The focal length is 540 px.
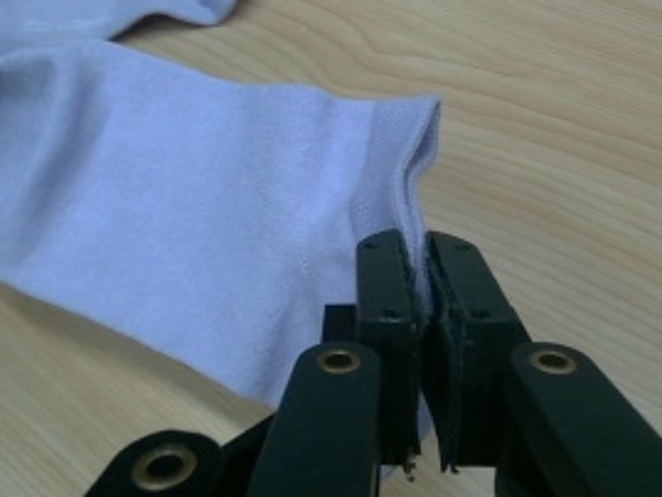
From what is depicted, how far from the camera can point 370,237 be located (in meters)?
0.11

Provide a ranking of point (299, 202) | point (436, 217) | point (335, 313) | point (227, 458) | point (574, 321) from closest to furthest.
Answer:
point (227, 458) < point (335, 313) < point (299, 202) < point (574, 321) < point (436, 217)

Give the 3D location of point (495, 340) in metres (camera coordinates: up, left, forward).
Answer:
(-0.013, -0.023, 0.074)

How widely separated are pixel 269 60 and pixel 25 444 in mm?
175

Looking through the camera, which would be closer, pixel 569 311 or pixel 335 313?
pixel 335 313

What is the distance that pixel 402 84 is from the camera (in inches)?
8.72

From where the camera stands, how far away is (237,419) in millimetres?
166

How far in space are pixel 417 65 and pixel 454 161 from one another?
5.4cm

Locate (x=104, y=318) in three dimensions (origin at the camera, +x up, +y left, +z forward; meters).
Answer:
(-0.021, 0.066, 0.162)

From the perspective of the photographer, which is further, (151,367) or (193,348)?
(151,367)

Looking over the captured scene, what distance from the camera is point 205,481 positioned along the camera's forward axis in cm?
5.5

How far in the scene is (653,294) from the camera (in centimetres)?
16.1

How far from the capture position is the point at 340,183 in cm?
13.2

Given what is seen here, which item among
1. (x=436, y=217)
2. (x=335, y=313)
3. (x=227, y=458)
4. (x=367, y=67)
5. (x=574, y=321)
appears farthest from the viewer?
(x=367, y=67)

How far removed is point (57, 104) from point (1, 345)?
3.42 inches

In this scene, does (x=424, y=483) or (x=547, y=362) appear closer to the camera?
(x=547, y=362)

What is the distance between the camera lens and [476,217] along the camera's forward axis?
0.18 meters

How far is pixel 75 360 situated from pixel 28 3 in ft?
0.67

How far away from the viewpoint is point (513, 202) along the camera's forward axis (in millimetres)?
186

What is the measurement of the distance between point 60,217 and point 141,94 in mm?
47

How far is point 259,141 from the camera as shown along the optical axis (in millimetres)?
155

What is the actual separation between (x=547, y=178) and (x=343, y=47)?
4.30 inches

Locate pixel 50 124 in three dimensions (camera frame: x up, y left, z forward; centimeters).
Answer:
(4.0, 8.9, 17.5)
